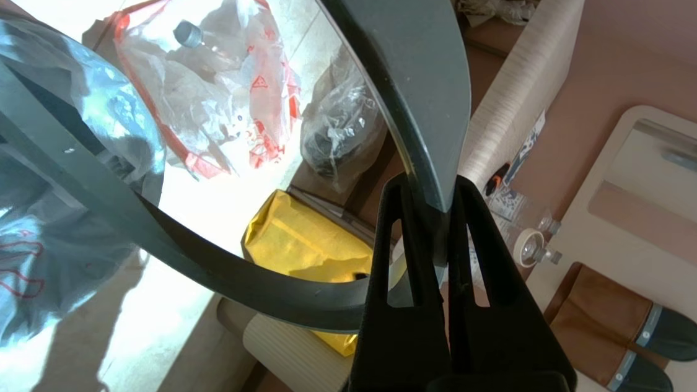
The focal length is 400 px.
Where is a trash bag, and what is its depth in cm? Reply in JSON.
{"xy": [342, 132], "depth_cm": 82.0}
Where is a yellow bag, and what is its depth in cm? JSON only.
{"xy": [296, 243], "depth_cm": 84.9}
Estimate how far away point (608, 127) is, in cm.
103.0
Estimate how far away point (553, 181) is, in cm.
105.2
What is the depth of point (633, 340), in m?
0.896
